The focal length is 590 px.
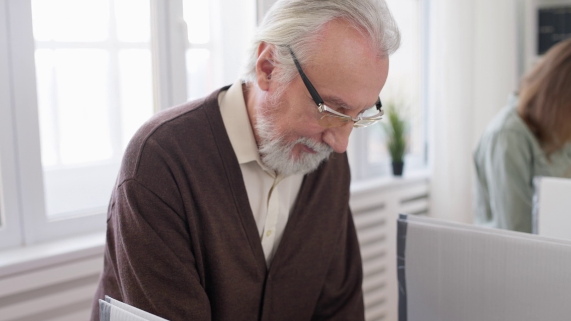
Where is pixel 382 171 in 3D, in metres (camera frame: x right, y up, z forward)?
(0.55, -0.06, 3.33)

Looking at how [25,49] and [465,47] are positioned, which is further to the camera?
[465,47]

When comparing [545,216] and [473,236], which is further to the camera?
[545,216]

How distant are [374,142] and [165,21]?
4.88ft

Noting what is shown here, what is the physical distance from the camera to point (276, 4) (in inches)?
48.4

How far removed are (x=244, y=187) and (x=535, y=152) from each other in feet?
4.67

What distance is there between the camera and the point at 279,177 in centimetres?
134

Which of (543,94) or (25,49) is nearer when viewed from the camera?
(25,49)

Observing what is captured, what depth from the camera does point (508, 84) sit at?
128 inches

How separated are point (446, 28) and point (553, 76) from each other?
1.04m

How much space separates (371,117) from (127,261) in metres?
0.56

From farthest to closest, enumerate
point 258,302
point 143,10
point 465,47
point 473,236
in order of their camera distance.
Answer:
point 465,47, point 143,10, point 258,302, point 473,236

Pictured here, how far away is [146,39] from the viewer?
219 cm

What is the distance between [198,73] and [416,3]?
1686 mm

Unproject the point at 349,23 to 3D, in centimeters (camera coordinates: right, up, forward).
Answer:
(12, 26, 114)

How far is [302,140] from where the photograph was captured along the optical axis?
1.25 m

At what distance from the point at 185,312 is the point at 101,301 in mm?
400

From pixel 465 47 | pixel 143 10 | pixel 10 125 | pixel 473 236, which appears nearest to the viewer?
pixel 473 236

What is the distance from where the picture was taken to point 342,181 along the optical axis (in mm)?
1480

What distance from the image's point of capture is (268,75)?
4.06 feet

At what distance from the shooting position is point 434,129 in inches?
130

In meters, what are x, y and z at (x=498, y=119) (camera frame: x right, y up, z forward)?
(0.83, 0.16, 2.29)

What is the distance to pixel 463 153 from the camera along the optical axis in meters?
3.22
